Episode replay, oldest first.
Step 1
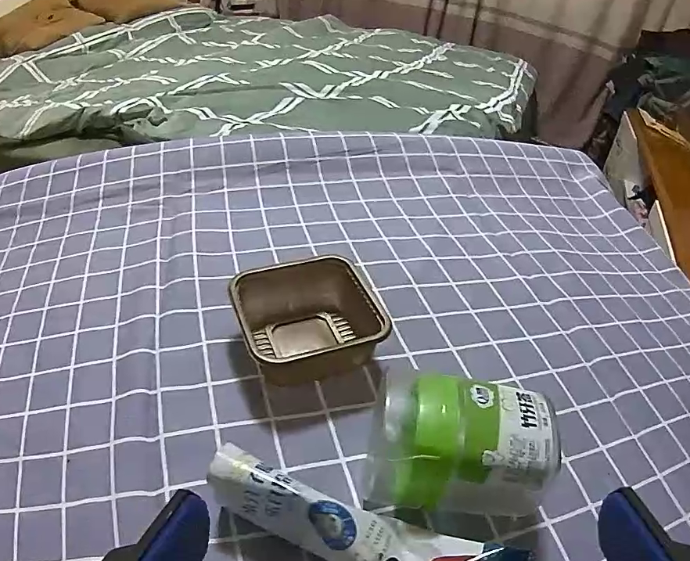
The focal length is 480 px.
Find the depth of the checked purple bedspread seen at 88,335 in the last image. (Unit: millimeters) 251 millimeters
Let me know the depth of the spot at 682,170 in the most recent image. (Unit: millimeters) 1236 millimeters
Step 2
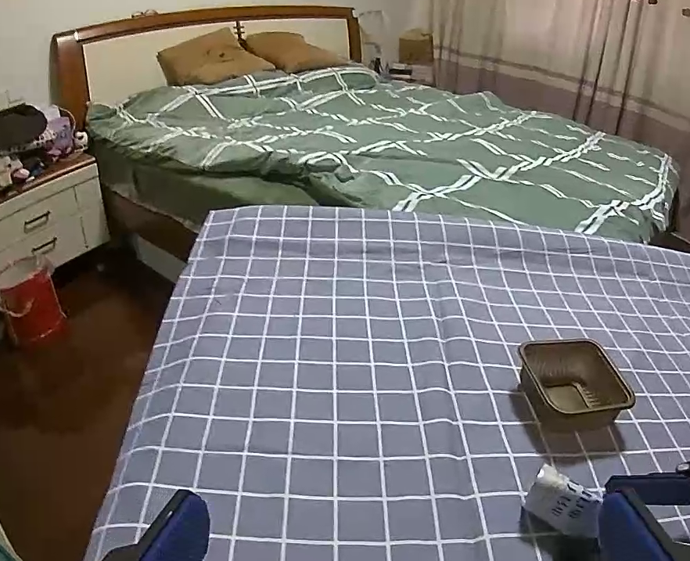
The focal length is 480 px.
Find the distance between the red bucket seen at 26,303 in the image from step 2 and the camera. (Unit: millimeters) 1394 millimeters
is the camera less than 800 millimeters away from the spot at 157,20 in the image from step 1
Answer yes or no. No
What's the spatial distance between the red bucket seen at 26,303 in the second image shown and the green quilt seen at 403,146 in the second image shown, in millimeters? 1333 millimeters
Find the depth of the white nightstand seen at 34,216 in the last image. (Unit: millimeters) 1533 millimeters
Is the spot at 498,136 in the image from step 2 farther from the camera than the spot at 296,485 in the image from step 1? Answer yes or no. Yes
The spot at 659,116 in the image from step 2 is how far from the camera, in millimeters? 2406 millimeters
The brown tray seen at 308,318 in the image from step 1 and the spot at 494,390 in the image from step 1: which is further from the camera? The brown tray seen at 308,318 in the image from step 1
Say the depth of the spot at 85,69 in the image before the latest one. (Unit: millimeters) 1490 millimeters
